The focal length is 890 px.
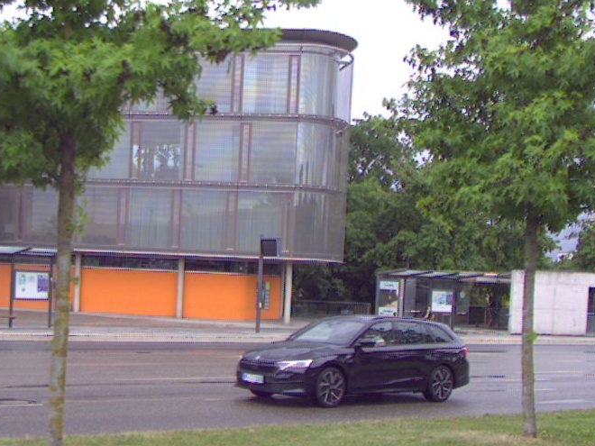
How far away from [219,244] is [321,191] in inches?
222

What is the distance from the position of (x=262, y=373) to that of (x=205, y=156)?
2947cm

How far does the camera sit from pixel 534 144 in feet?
34.1

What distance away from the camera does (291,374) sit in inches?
568

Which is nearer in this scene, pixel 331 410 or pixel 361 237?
pixel 331 410

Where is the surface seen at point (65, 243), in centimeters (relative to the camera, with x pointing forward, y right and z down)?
(678, -181, 14)

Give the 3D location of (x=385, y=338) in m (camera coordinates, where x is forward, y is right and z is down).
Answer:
(15.38, 1.43, 1.88)

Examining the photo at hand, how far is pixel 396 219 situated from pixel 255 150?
1803cm

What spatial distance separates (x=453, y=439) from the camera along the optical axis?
31.4 feet

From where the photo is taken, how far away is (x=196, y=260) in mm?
51445

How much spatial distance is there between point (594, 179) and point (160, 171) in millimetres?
34978

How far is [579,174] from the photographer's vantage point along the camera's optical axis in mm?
10501

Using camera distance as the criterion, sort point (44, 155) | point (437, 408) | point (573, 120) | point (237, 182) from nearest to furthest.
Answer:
1. point (44, 155)
2. point (573, 120)
3. point (437, 408)
4. point (237, 182)

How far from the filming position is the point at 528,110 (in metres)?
9.36

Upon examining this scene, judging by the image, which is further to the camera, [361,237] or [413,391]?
[361,237]

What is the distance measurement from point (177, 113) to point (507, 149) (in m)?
4.29

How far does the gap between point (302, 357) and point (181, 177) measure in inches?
1173

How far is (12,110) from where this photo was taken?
6.34 metres

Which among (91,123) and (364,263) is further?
(364,263)

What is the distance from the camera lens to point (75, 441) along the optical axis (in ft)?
27.9

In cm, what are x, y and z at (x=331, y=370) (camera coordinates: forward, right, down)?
(1464, 52, 231)

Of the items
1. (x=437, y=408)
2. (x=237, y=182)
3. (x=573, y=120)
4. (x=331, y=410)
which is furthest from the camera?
(x=237, y=182)

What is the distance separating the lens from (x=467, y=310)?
5990 centimetres
